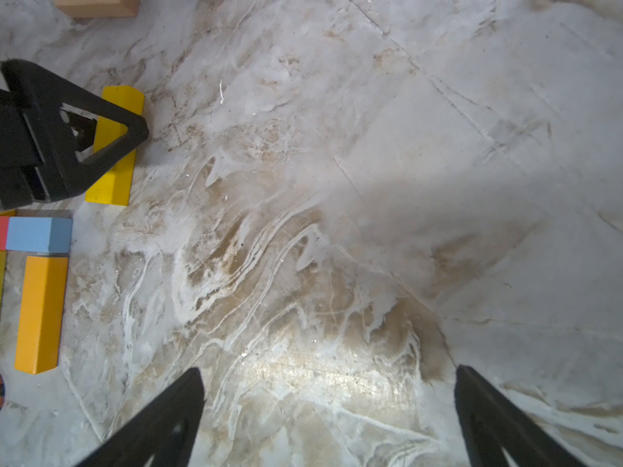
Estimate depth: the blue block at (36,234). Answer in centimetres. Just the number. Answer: 22.6
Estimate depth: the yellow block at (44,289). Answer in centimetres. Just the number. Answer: 21.9
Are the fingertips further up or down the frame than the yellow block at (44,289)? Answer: down
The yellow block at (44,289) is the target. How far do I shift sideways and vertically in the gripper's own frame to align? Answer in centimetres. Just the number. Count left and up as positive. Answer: +24.1, -5.0
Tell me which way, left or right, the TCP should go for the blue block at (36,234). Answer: left
